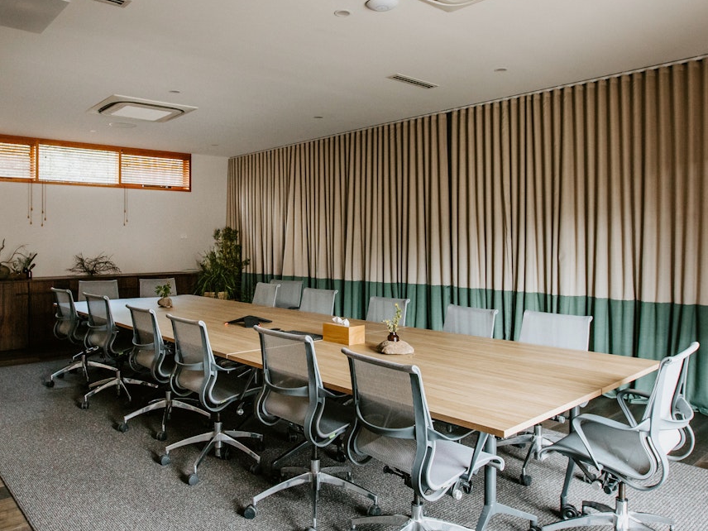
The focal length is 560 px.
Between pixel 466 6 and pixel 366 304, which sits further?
pixel 366 304

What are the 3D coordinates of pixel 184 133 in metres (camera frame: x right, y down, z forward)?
(-2.31, -1.80, 7.36)

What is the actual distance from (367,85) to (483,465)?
3.65 meters

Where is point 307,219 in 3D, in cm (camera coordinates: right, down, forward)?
(-71, -69, 821)

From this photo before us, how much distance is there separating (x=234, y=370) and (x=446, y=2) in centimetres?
268

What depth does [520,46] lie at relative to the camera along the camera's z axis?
13.7 ft

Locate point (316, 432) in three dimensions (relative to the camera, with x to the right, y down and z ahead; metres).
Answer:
(-0.20, 0.84, 2.84)

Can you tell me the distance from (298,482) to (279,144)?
609cm

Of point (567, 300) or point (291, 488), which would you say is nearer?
point (291, 488)

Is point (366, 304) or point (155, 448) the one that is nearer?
point (155, 448)

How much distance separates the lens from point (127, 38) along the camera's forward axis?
12.5 feet

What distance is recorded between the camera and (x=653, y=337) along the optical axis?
4.99m

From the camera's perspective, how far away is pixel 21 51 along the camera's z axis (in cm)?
401

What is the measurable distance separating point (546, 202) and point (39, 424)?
16.2 ft

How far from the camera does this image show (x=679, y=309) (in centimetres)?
484

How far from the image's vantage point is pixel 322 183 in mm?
7907

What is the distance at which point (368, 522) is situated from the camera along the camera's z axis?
8.95 feet

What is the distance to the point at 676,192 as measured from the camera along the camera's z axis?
477cm

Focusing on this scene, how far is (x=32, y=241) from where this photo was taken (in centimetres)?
761

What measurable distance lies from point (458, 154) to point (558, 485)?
3779 mm

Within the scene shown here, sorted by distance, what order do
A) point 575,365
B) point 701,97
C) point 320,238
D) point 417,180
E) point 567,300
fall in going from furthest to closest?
point 320,238
point 417,180
point 567,300
point 701,97
point 575,365

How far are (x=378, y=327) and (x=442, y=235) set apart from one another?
2.37 meters

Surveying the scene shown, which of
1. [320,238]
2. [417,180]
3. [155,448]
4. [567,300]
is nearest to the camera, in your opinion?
[155,448]
